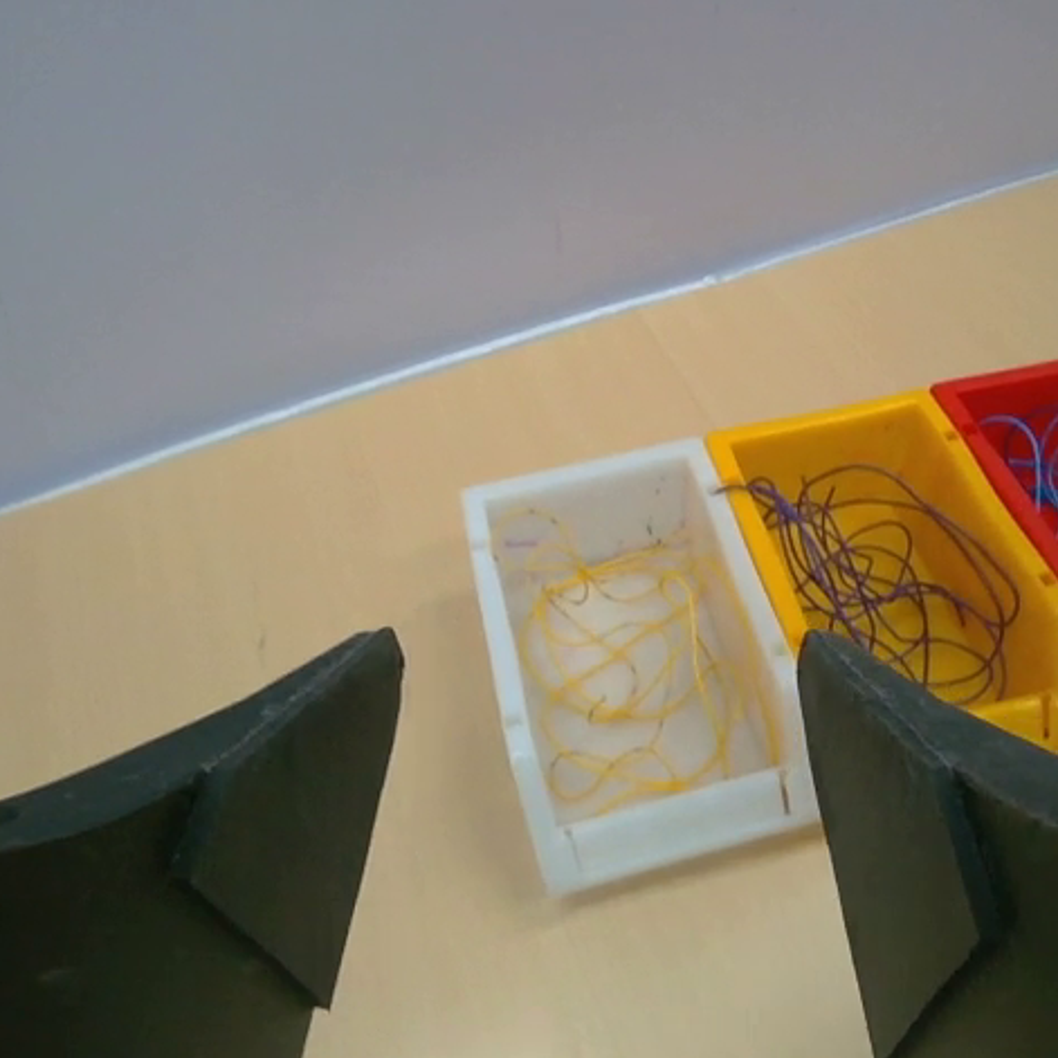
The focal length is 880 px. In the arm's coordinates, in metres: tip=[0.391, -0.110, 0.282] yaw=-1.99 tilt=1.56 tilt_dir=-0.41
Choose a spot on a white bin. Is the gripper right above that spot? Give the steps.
White bin: pixel (643, 672)
Going straight down, the gripper lands at: (653, 996)
Offset right in the image ≈ -0.002 m
Offset up in the image ≈ 0.146 m
Image right, in the arm's axes = (cos(yaw), sin(yaw)) = (cos(-1.99), sin(-1.99)) = (-0.407, -0.913)
Image up, in the arm's axes = (-sin(yaw), cos(yaw)) = (0.913, -0.407)
Move = offset right × image right + offset up × image up = -0.002 × (-0.407, -0.913) + 0.146 × (0.913, -0.407) = (0.134, -0.058) m
Goal = tip + move = (0.391, -0.110) + (0.134, -0.058) = (0.525, -0.168) m
Length of the move = √(0.134² + (-0.058)²) = 0.146 m
Lined up (within 0.02 m)? 0.146 ≥ 0.02, so no
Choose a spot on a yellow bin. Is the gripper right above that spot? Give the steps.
Yellow bin: pixel (904, 436)
Going straight down, the gripper lands at: (653, 996)
Offset right in the image ≈ 0.136 m
Offset up in the image ≈ 0.250 m
Image right, in the arm's axes = (cos(yaw), sin(yaw)) = (cos(-1.99), sin(-1.99)) = (-0.407, -0.913)
Image up, in the arm's axes = (-sin(yaw), cos(yaw)) = (0.913, -0.407)
Move = offset right × image right + offset up × image up = 0.136 × (-0.407, -0.913) + 0.250 × (0.913, -0.407) = (0.173, -0.226) m
Goal = tip + move = (0.391, -0.110) + (0.173, -0.226) = (0.564, -0.336) m
Length of the move = √(0.173² + (-0.226)²) = 0.285 m
Lined up (within 0.02 m)? 0.285 ≥ 0.02, so no
